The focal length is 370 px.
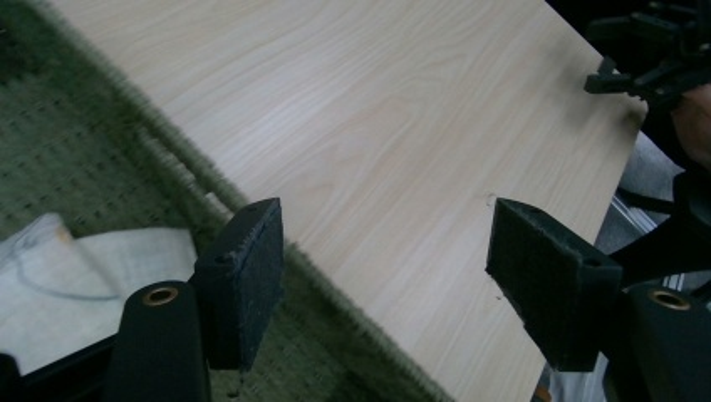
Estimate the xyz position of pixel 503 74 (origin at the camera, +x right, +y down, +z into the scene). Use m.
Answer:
(0.175, -0.150, 0.428)

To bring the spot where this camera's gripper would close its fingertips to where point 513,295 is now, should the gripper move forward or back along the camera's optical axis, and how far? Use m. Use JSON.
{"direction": "back", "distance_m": 0.022}

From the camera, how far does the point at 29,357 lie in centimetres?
17.2

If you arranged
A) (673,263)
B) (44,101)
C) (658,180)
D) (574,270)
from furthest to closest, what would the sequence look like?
(658,180) > (673,263) > (44,101) > (574,270)

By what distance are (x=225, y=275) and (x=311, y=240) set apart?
209 millimetres

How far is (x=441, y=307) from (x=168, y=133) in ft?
0.78

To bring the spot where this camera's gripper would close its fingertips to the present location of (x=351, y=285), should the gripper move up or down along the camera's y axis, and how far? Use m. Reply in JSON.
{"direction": "down", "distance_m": 0.056}

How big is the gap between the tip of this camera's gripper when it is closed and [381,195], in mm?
199

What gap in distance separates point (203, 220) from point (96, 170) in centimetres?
8.7

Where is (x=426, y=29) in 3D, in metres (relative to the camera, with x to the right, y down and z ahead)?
(0.080, -0.194, 0.408)

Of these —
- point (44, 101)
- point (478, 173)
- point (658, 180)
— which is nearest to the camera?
point (44, 101)

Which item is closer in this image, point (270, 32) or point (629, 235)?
point (270, 32)

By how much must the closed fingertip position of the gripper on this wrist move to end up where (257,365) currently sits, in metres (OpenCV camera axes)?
(-0.072, 0.097, 0.117)

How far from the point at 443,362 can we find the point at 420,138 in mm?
197

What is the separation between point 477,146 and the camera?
37.1 centimetres

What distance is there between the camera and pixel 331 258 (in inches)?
10.91

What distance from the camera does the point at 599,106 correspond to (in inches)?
18.71

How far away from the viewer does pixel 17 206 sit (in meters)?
0.21

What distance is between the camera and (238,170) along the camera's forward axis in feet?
0.90

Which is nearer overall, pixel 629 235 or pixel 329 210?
pixel 329 210

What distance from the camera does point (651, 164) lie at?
1.58 meters

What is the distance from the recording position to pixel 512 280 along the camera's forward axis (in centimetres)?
9.2

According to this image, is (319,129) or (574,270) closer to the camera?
(574,270)

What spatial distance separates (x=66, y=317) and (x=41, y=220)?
2.17 inches

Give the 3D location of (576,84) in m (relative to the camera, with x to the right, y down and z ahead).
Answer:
(0.289, -0.153, 0.474)

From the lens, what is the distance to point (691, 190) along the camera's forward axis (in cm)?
46.1

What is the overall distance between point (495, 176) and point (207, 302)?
34.3cm
